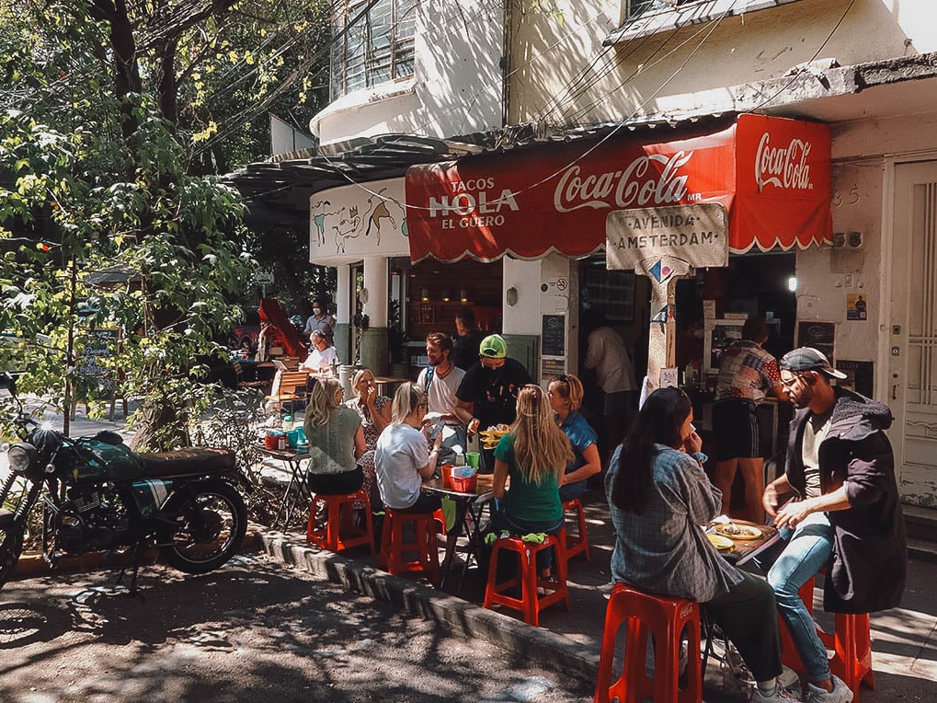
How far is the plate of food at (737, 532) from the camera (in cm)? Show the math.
Edge pixels: (711, 528), (763, 535)
Real size ≈ 27.6 cm
Size in pixels = √((763 − 711)² + (535 − 528)²) = 52 px
Focal length ≈ 820 px
Distance = focal length × real size ÷ size in pixels = 820 × 27.6 ÷ 52 = 435.2 cm
